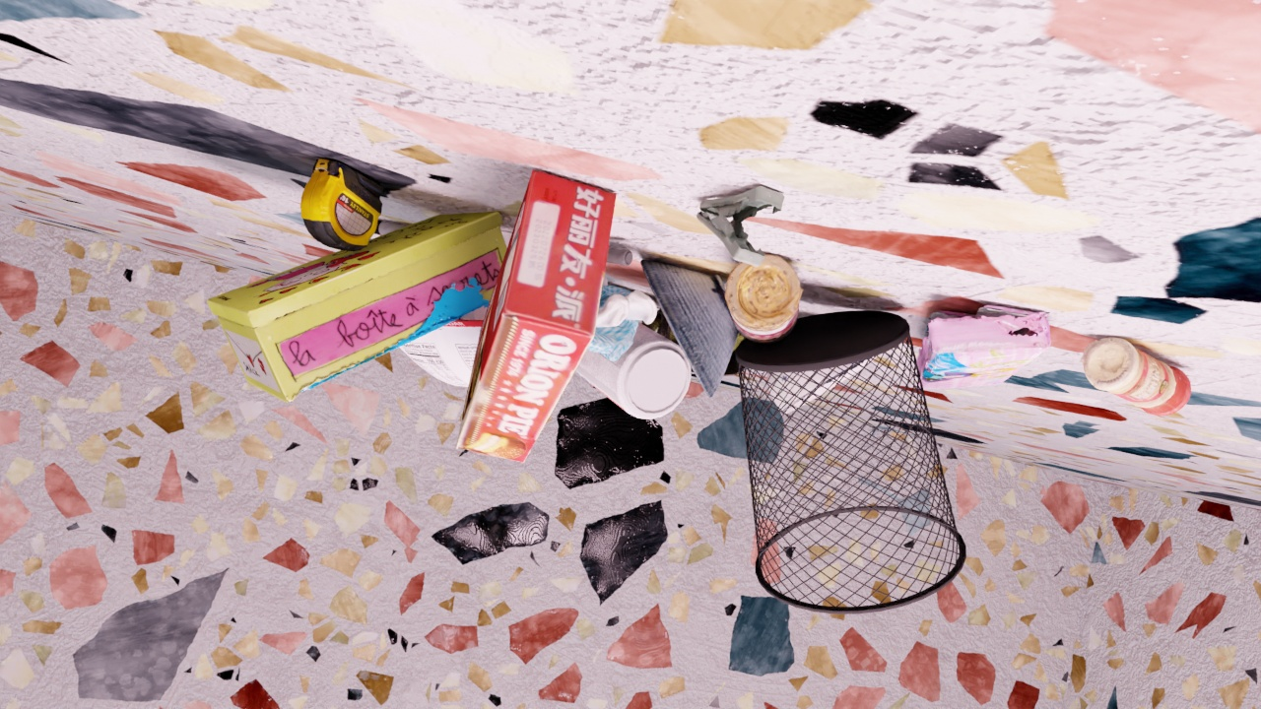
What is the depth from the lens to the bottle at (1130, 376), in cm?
69.6
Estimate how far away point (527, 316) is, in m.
0.626
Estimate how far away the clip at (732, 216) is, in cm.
53.0
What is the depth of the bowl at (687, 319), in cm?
80.0
